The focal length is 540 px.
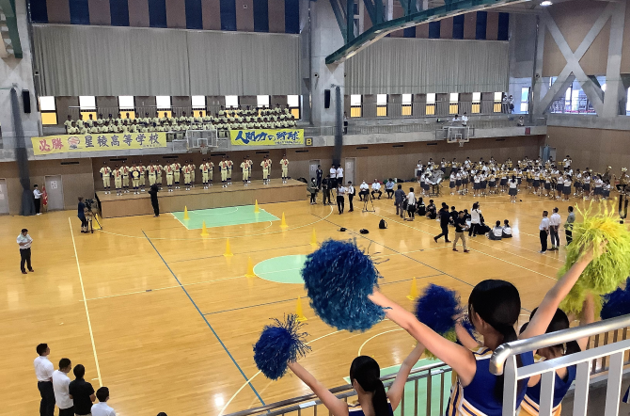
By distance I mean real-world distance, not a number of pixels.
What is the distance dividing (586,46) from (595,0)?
2.67 meters

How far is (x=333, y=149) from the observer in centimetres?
3219

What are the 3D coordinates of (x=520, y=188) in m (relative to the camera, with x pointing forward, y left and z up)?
(30.70, -11.66, 1.09)

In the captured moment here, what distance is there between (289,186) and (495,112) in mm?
19405

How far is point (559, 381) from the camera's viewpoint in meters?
2.99

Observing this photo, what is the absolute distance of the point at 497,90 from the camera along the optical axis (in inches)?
1539

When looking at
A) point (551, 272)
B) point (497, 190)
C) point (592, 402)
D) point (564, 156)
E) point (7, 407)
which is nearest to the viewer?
point (592, 402)

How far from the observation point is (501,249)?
59.6 feet

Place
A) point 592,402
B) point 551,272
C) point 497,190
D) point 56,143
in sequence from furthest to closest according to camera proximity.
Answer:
point 497,190, point 56,143, point 551,272, point 592,402

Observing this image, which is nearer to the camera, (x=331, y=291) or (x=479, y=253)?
(x=331, y=291)

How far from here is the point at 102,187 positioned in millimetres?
27516

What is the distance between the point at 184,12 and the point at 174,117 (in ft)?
19.2

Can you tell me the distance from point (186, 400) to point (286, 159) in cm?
2170

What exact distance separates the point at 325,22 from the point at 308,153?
764 centimetres

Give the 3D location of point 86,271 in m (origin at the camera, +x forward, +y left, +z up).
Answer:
(16.36, 6.92, -1.92)

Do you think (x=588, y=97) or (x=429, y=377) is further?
(x=588, y=97)

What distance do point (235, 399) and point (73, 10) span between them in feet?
82.2

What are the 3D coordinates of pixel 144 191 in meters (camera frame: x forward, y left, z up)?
(26.52, 8.36, 0.81)

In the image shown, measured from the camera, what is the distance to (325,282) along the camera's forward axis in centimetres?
247

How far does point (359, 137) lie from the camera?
104 feet

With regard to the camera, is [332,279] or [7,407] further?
[7,407]

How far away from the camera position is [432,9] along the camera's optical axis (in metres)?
22.6

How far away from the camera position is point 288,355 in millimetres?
3357
